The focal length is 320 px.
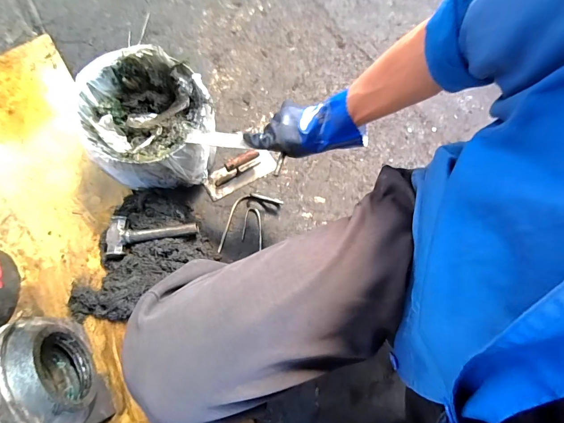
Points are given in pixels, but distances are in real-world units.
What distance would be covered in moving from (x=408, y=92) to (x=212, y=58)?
785 mm

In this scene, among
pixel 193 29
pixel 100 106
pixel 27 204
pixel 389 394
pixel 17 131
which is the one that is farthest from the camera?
pixel 193 29

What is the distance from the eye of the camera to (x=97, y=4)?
3.750 ft

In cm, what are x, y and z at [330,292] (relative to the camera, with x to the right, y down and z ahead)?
(4.8, 8.0, 31.8)

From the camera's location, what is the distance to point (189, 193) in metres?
0.854

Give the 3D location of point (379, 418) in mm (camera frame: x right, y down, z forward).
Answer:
(208, 442, 692)

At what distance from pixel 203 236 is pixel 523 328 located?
72.1 centimetres

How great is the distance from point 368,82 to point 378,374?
60.5cm

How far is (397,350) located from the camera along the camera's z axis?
1.237 feet

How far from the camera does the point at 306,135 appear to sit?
572mm

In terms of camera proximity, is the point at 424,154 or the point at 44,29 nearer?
the point at 424,154

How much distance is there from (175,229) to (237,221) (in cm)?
15.5

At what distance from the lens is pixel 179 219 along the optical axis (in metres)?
0.820

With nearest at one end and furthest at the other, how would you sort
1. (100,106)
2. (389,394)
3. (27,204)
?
(389,394) < (100,106) < (27,204)

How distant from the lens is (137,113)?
32.74 inches

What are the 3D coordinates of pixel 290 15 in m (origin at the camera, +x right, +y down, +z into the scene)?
(0.030, -0.666, 1.104)

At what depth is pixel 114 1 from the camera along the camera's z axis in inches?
44.86

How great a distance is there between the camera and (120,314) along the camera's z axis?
737mm

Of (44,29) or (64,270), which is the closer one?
(64,270)

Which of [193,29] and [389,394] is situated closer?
[389,394]

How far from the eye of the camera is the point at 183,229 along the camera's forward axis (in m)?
0.775

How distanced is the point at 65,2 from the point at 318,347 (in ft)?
4.726

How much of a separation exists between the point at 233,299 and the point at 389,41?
1.103 m
